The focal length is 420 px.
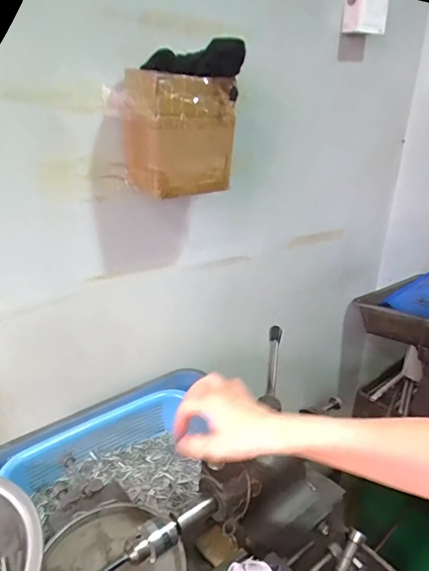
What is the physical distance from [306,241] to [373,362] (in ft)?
1.623

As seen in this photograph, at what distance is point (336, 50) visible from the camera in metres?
0.997

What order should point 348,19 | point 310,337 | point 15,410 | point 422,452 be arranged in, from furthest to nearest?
1. point 310,337
2. point 348,19
3. point 15,410
4. point 422,452

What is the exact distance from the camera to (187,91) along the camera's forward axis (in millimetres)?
606

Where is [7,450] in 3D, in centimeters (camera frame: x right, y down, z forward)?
(-31.0, 24.7, 62.5)

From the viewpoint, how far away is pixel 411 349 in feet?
3.535

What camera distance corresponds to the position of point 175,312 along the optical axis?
1.071 meters

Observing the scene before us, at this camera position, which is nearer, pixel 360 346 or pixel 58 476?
pixel 58 476

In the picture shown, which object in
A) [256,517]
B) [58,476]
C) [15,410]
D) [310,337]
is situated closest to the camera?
[256,517]

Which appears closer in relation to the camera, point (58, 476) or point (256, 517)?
point (256, 517)

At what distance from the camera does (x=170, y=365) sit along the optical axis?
3.599 ft

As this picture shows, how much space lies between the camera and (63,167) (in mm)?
649

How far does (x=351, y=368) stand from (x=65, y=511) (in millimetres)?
1185

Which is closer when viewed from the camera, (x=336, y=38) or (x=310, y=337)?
(x=336, y=38)

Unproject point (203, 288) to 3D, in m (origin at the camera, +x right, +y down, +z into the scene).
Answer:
(-0.028, 0.008, 1.051)

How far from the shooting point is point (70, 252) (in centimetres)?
72.0

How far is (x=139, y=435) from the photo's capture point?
2.488ft

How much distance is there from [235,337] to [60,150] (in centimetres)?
65.5

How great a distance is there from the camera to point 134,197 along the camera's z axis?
73.5cm

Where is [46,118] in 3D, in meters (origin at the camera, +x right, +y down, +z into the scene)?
(-0.243, -0.241, 0.602)

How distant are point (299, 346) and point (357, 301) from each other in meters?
0.344

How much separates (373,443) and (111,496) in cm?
33.5

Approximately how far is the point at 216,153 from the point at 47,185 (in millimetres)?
271
